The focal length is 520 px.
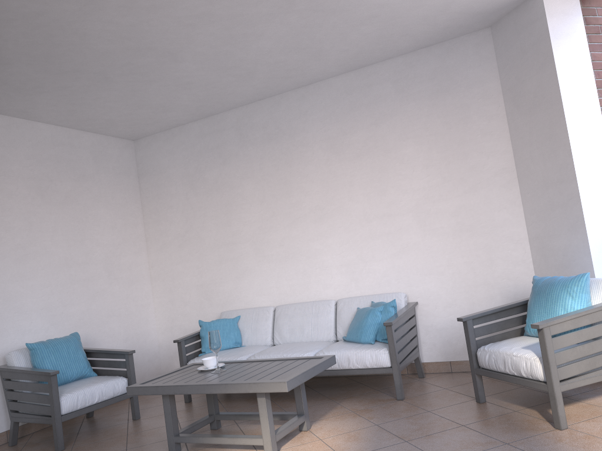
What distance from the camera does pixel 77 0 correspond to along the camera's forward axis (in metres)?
3.16

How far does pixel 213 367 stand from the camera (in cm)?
381

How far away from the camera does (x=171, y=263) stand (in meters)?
6.03

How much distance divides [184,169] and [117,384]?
2512 millimetres

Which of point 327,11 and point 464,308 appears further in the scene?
point 464,308

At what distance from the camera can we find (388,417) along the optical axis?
3595 millimetres

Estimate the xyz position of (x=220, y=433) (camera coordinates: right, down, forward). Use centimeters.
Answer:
(-59, 151, 380)

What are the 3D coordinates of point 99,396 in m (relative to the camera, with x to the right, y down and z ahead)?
(-1.65, 1.40, 4.26)

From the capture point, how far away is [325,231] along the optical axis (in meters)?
5.14

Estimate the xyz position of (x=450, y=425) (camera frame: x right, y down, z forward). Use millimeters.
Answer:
(933, 1249, 3253)

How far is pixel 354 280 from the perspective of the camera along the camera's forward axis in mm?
5001

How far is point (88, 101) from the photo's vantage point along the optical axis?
4.83 m

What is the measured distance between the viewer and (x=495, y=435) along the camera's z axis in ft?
9.78

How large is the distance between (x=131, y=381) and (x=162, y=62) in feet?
8.95

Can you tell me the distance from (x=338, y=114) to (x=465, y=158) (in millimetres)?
1298

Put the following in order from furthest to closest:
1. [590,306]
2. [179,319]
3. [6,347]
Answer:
[179,319] > [6,347] > [590,306]

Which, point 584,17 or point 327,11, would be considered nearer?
point 327,11

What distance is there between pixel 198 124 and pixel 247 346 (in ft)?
8.28

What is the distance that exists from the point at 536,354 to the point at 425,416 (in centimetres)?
85

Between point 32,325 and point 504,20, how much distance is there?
16.1ft

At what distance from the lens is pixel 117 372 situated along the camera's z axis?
4688 millimetres

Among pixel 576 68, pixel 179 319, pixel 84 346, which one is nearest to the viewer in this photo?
pixel 576 68

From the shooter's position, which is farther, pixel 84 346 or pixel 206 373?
pixel 84 346
